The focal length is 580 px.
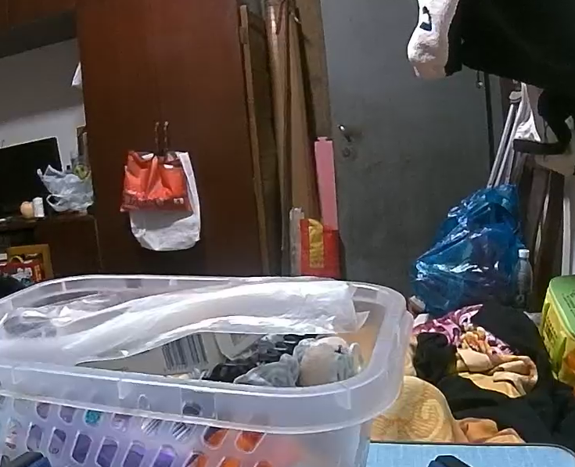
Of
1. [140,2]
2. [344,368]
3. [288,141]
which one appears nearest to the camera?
[344,368]

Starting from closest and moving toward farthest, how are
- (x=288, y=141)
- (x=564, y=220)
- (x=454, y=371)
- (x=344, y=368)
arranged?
(x=344, y=368) → (x=454, y=371) → (x=564, y=220) → (x=288, y=141)

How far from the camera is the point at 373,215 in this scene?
270.6cm

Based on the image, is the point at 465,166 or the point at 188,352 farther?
the point at 465,166

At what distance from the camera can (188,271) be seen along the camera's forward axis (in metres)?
2.554

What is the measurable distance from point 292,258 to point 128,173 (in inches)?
32.44

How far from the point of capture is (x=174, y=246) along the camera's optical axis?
247.6cm

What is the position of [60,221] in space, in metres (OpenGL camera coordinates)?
(-1.078, 0.077, -2.651)

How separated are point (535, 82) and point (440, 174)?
1.462 m

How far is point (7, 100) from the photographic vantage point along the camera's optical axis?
3.029 m

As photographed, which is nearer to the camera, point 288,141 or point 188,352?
point 188,352

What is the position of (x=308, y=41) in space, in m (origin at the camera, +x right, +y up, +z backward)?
(0.111, 0.932, -2.726)

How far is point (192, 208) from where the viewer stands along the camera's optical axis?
96.98 inches

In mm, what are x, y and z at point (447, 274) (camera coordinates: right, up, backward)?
(429, -101, -1527)

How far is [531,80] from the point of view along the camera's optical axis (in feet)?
3.915

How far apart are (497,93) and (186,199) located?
150.4cm

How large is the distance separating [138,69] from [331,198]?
107.0cm

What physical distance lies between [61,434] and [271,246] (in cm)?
233.8

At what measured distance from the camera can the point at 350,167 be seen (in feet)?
8.810

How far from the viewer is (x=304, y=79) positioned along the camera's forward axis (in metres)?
2.764

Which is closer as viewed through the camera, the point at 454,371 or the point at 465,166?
the point at 454,371

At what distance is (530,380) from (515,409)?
13.7cm

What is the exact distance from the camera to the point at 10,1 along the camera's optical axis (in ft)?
8.151
